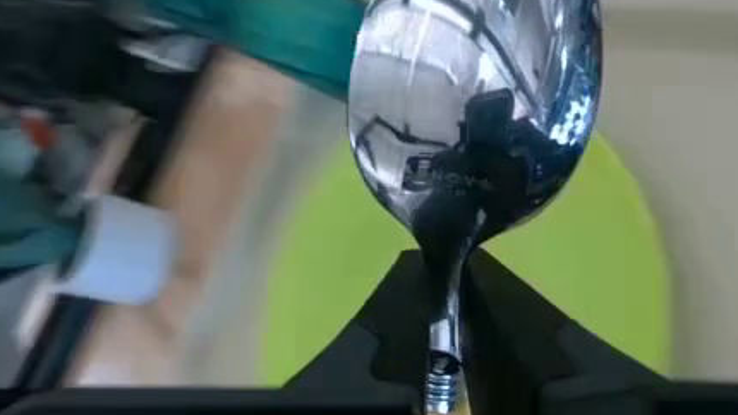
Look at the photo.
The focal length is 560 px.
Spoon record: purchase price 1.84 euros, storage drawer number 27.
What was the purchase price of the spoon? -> The spoon's purchase price was 1.84 euros.
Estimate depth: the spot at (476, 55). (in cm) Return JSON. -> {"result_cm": 8.5}
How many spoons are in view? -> One
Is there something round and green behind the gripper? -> Yes
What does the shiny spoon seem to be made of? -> Shiny metal
